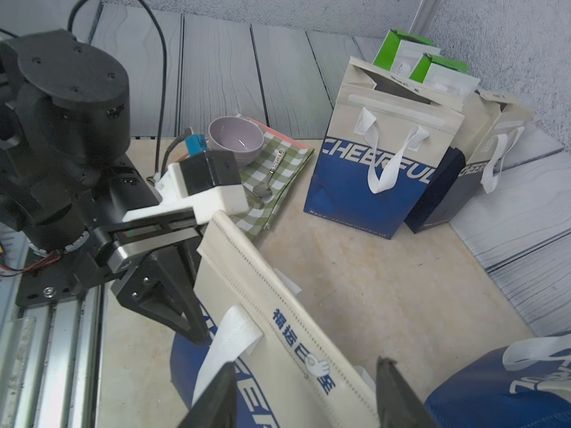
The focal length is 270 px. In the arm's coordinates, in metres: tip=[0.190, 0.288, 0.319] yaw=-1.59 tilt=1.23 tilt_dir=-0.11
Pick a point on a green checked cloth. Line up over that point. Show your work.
Green checked cloth: pixel (256, 221)
Going straight down, the gripper lands: below the image
Gap right in the image ≈ -0.032 m
Gap up in the image ≈ 0.292 m
Image right, in the arm's axes = (cos(yaw), sin(yaw)) = (cos(-1.59), sin(-1.59)) = (-0.019, -1.000)
Image up, in the arm's axes = (-sin(yaw), cos(yaw)) = (1.000, -0.019)
Move = gap right × image right + gap up × image up = -0.032 × (-0.019, -1.000) + 0.292 × (1.000, -0.019) = (0.293, 0.026) m
Goal = tip + move = (0.190, 0.288) + (0.293, 0.026) = (0.483, 0.314) m
Distance to move = √(0.293² + 0.026²) = 0.294 m
Lined up to begin with (within 0.02 m)? 0.294 ≥ 0.02, so no
